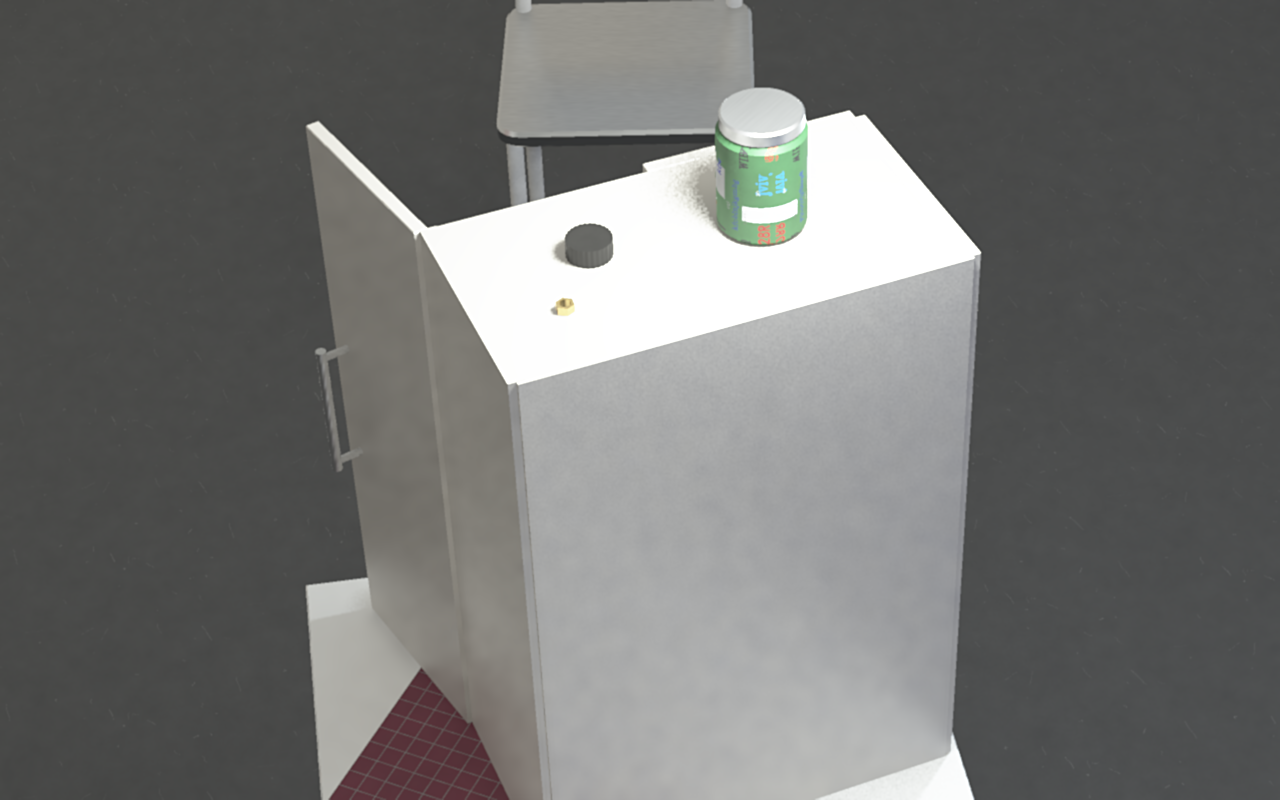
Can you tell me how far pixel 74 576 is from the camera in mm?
4388

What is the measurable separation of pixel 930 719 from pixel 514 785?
438 millimetres

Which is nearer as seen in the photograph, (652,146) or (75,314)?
(75,314)

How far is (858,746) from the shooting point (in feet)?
9.088

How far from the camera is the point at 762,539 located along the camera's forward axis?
2.527 metres

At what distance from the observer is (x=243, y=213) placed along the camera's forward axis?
5.152m

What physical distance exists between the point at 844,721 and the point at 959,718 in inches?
54.32

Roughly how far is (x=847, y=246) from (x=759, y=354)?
0.451 feet

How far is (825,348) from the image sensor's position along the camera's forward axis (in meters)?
2.408

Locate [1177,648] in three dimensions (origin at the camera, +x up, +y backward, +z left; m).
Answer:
(-0.388, -4.177, -0.840)

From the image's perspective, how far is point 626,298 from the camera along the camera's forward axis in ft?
7.815

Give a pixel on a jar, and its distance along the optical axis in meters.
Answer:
(761, 166), 2.372 meters

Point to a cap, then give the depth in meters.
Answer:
(589,245), 2.412 meters

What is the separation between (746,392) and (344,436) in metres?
2.314

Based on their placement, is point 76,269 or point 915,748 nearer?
point 915,748

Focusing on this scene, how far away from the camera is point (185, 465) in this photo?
180.74 inches

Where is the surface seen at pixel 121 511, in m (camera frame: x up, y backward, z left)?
(-0.188, -4.506, 0.874)

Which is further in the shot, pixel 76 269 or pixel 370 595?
pixel 76 269

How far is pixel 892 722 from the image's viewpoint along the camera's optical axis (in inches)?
108.96
